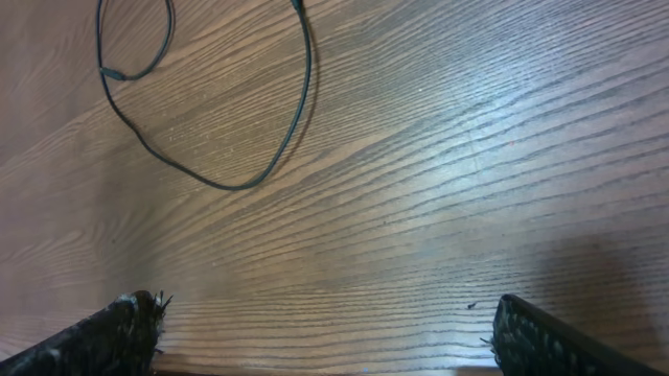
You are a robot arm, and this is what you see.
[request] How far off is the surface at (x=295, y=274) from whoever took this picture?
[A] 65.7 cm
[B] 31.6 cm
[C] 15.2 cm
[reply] [B] 31.6 cm
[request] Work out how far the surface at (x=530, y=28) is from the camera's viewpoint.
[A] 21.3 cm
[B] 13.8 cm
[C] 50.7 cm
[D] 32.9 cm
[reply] [A] 21.3 cm
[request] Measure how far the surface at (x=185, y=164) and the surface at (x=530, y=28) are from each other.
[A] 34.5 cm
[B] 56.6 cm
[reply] [A] 34.5 cm
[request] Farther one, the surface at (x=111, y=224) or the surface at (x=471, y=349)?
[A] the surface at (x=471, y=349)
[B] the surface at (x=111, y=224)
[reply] [B] the surface at (x=111, y=224)
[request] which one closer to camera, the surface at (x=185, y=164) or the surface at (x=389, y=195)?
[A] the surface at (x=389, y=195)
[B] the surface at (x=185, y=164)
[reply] [A] the surface at (x=389, y=195)
